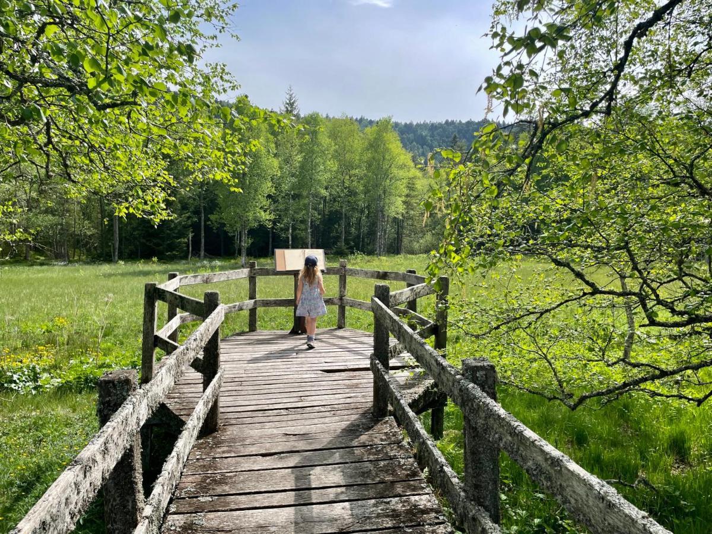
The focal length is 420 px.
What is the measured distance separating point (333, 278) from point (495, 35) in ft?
65.5

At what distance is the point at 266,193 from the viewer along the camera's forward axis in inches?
1500

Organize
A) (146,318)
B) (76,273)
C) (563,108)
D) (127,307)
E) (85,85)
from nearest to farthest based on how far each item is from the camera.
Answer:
(563,108), (85,85), (146,318), (127,307), (76,273)

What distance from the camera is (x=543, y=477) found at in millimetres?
1553

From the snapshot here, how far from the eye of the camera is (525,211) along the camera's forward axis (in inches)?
195

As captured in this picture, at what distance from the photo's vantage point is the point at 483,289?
6379 mm

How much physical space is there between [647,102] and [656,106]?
454 mm

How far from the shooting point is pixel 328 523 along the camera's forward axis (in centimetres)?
298

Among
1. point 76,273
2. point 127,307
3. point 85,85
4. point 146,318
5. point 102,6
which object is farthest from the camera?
point 76,273

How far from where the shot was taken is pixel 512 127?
8.95ft

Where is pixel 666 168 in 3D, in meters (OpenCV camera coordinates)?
(3.40, -1.08, 4.60)

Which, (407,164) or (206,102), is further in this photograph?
(407,164)

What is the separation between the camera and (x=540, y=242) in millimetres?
4664

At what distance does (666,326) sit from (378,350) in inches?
107

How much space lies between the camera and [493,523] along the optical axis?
2.12m

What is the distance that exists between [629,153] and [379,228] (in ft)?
140

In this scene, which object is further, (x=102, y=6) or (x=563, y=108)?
(x=563, y=108)

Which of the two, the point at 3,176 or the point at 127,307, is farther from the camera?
the point at 127,307

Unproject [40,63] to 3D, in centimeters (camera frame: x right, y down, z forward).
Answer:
(-355, -229, 473)

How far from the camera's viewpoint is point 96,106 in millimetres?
4887

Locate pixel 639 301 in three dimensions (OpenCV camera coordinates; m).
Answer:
(2.75, 0.34, 4.07)

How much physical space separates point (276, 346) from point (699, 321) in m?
6.46

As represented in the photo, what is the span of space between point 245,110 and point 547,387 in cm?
552
